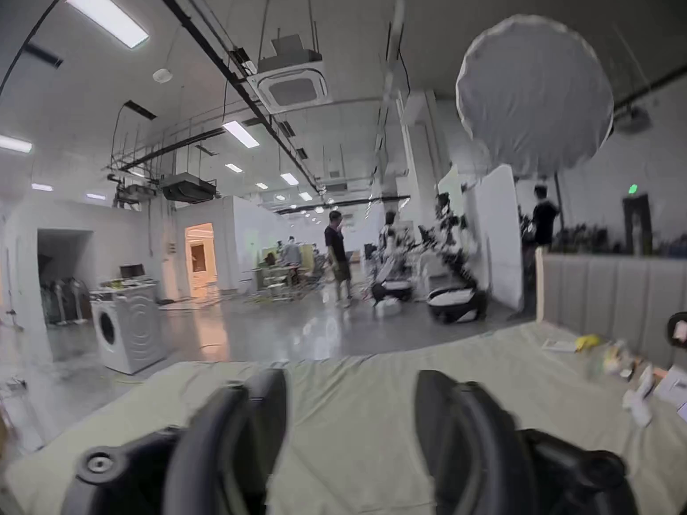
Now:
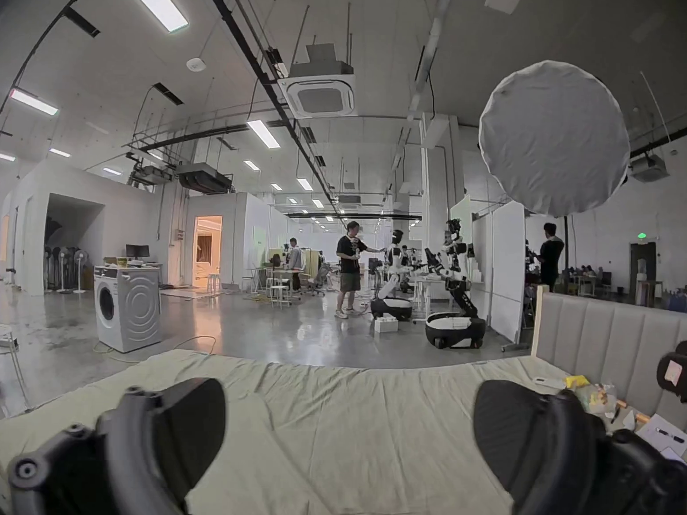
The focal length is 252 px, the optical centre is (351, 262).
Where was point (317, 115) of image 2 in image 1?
[292, 107]
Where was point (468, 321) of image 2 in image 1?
[469, 294]
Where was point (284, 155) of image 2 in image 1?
[265, 153]
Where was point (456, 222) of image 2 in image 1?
[445, 196]
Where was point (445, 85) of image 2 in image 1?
[417, 61]
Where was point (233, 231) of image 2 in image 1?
[225, 236]
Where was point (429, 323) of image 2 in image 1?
[431, 300]
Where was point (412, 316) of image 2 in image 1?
[413, 296]
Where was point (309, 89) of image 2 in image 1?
[280, 82]
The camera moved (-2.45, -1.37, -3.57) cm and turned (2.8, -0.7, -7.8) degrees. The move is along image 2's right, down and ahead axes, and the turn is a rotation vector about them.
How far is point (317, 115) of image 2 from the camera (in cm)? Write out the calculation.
In image 1: (292, 107)
Lens distortion: too large to triangulate
Depth: about 350.2 cm
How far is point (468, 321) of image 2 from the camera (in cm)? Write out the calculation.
In image 1: (469, 294)
Lens distortion: too large to triangulate
Depth: about 265.1 cm
